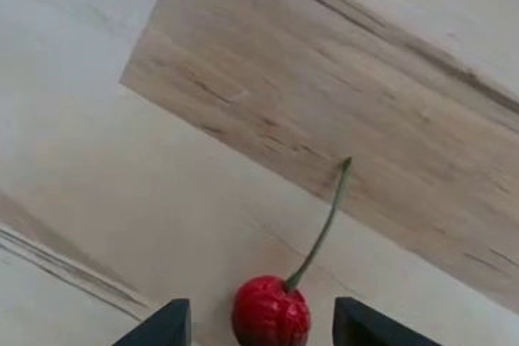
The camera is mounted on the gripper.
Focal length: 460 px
Query: Where's the thin green stem relative to you, gripper frame, all three ways (centimeters)?
Result: right by 0.8 cm, up by 0.7 cm, forward by 0.8 cm
